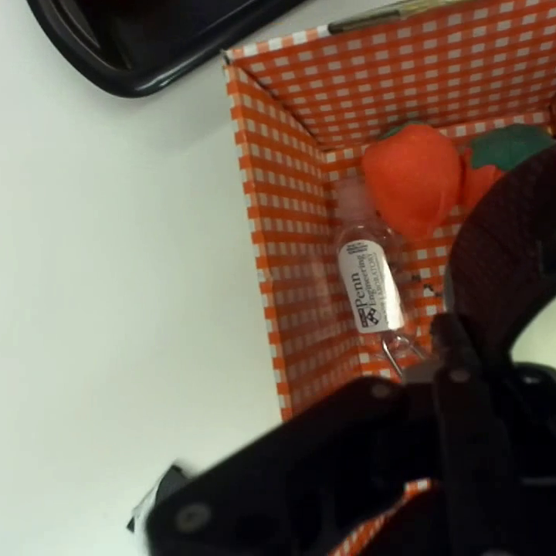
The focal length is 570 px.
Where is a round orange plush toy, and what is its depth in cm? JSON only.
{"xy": [412, 164], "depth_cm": 27.9}
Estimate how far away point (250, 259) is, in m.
0.338
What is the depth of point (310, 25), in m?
0.330
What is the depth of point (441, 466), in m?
0.092
